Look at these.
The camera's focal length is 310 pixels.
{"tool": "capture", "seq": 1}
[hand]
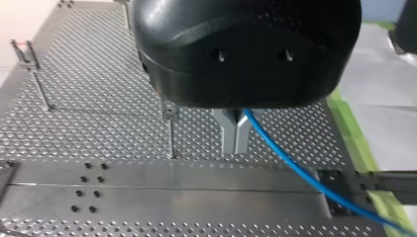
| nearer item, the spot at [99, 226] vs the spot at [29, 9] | the spot at [99, 226] |
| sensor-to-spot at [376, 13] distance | 45 inches |
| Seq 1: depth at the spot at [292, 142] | 26 inches |
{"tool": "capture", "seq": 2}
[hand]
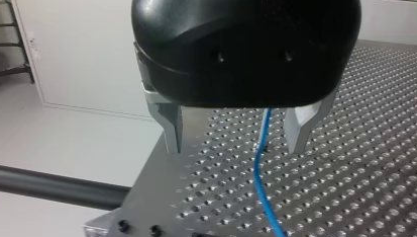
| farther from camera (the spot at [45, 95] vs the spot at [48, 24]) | the spot at [45, 95] |
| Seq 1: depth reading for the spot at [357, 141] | 27 inches |
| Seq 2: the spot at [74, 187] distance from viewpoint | 14 inches |
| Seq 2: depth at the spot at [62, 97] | 66 inches |
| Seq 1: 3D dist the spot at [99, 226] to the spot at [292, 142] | 16 inches |
